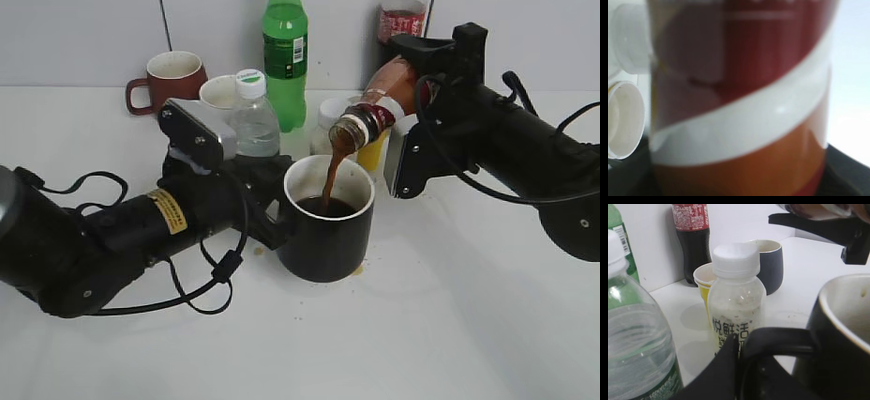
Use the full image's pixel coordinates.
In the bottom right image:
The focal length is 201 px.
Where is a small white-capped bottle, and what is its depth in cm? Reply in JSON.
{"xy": [737, 298], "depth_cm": 16.5}
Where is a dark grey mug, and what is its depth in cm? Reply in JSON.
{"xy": [771, 263], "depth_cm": 34.5}
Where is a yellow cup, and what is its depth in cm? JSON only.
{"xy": [703, 277], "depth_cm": 27.6}
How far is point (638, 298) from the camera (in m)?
0.12
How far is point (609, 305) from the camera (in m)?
0.11
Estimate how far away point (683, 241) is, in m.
0.38
